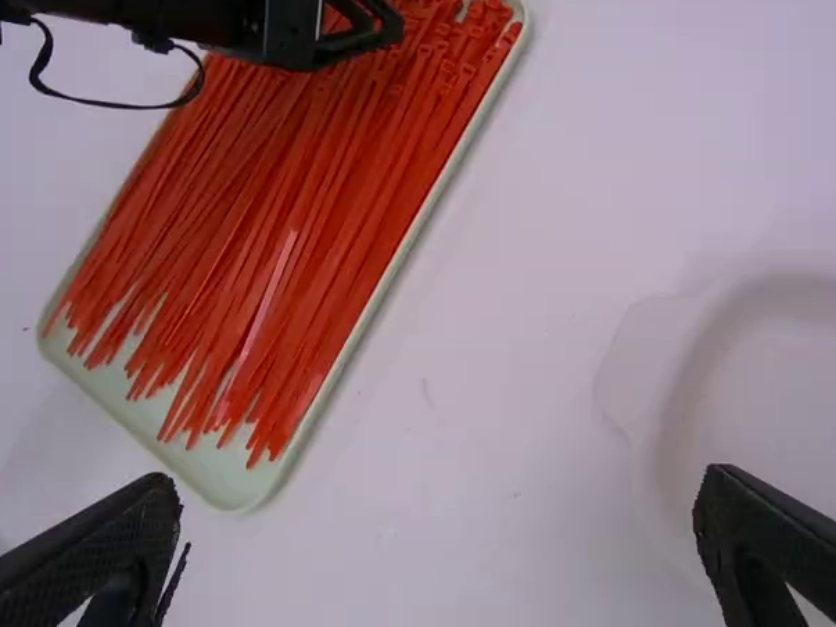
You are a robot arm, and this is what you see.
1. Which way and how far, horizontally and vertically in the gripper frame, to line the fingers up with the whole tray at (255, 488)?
left by 107 mm, down by 165 mm
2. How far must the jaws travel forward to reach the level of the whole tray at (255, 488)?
167 mm
